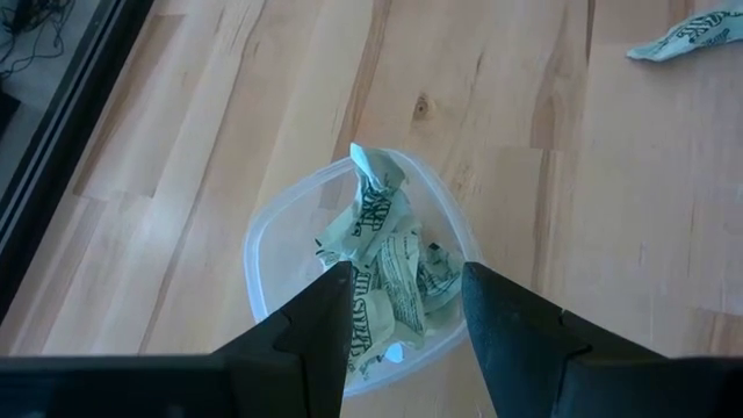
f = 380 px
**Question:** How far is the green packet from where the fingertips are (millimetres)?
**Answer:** 186 mm.

